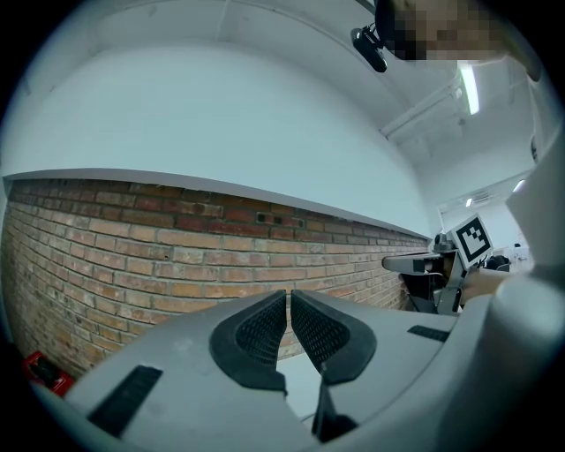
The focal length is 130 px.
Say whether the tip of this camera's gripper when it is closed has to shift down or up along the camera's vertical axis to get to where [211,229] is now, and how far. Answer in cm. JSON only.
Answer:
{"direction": "up", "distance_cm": 3.9}

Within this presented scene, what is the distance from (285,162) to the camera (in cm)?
48.5

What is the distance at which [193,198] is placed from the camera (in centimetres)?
44.1

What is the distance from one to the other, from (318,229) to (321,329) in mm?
613

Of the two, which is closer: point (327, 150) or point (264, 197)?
point (264, 197)

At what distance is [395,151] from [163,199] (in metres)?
2.524

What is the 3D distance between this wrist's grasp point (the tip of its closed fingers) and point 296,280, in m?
0.481

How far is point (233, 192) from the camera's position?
437 millimetres

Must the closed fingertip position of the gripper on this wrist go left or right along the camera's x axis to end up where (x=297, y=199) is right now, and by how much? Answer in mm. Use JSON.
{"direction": "right", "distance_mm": 39}

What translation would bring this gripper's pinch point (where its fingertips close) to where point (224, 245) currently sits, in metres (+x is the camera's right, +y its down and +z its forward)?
(-0.227, 0.019, 0.351)

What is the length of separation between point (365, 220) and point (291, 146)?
578 mm

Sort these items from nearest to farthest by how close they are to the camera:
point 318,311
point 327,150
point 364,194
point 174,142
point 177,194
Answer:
point 318,311
point 174,142
point 177,194
point 327,150
point 364,194

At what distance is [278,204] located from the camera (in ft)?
1.946

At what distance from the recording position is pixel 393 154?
4.441ft

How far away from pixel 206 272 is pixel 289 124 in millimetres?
734

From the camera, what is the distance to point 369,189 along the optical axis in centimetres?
75.2

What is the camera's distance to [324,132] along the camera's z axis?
0.669 meters

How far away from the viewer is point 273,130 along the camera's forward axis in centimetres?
50.0

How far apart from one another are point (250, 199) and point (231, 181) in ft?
0.536

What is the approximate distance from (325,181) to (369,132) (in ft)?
3.878

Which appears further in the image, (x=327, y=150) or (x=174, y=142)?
(x=327, y=150)

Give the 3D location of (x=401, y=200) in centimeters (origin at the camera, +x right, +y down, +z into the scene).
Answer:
(114.3, -24.7, 105.0)

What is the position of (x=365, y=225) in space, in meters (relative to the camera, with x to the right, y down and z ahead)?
(0.580, -0.003, 0.866)

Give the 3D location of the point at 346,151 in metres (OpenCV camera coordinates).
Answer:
(0.389, -0.471, 0.731)

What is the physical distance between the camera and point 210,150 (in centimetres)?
36.6

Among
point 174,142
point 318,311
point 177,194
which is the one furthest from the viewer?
point 177,194

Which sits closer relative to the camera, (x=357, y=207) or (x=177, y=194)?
(x=177, y=194)
